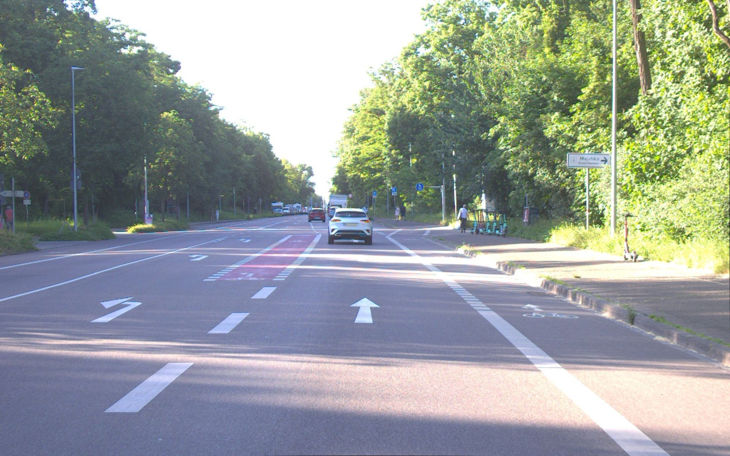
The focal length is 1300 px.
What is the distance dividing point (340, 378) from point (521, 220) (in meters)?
52.5

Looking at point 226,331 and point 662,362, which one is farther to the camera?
point 226,331

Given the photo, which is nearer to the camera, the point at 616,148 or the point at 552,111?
the point at 616,148

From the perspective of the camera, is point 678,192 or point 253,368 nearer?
point 253,368

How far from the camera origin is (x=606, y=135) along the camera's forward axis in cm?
4752

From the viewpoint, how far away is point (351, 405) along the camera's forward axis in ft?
33.1

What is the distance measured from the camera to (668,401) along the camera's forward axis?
10649mm

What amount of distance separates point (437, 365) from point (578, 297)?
11.3m

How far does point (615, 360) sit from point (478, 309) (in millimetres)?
6579

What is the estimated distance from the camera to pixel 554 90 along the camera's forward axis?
54.9 m

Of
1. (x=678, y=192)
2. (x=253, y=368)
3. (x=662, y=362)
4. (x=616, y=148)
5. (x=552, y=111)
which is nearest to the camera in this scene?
(x=253, y=368)

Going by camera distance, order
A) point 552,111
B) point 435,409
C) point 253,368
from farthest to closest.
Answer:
point 552,111, point 253,368, point 435,409

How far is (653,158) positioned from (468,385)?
25491 mm

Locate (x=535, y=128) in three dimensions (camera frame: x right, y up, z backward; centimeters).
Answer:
(727, 397, -5465)

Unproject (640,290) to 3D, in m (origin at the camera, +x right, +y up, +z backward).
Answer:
(4.90, -1.17, -22.97)

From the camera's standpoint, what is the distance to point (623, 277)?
88.2ft

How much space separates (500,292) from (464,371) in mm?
12418

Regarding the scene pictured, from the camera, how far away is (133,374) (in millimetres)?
11842

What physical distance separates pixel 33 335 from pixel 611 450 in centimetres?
883

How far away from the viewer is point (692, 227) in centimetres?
3361

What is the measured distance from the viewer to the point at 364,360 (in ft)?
42.9

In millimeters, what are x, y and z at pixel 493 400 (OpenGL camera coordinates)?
(1061, -1426, -10563)

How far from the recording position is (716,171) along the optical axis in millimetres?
32700
